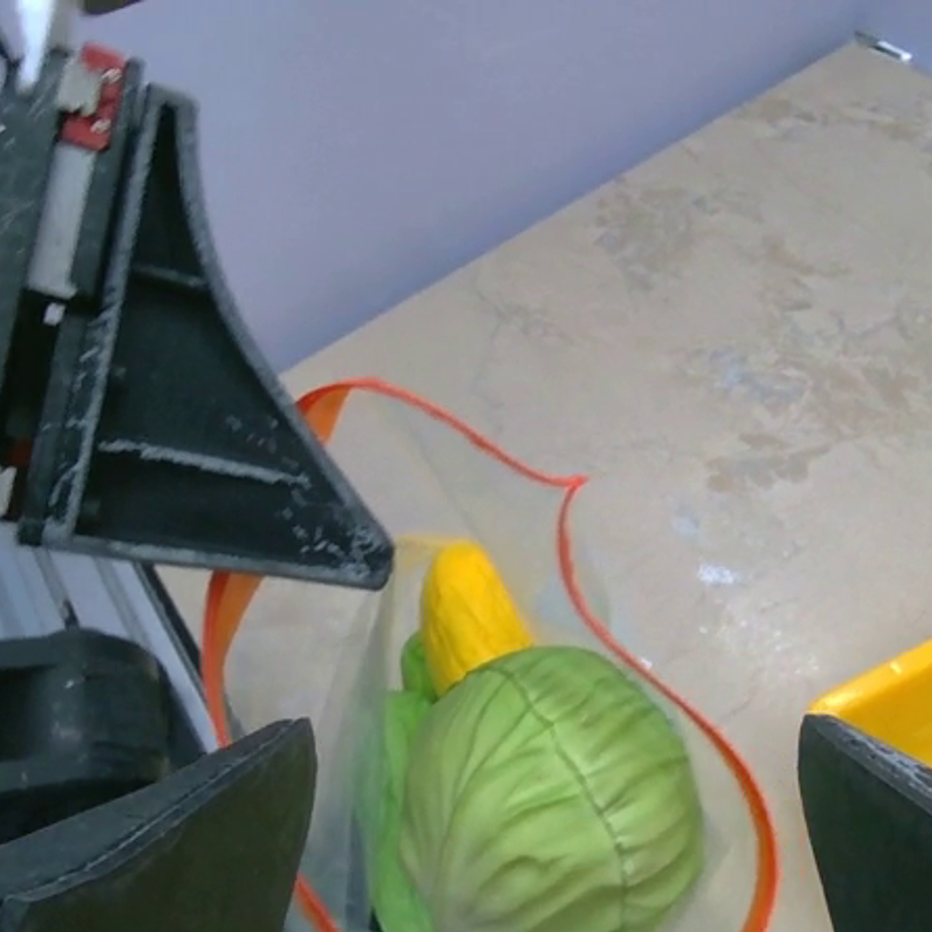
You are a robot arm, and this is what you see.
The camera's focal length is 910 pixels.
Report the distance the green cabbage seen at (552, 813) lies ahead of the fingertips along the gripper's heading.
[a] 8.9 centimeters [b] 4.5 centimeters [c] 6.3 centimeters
[b] 4.5 centimeters
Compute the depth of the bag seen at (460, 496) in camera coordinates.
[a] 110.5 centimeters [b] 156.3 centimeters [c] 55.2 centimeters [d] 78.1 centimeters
[c] 55.2 centimeters
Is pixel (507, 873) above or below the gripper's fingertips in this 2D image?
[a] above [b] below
[b] below
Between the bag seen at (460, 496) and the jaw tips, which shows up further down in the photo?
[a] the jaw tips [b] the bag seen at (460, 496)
[a] the jaw tips
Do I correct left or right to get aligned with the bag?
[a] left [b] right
[a] left
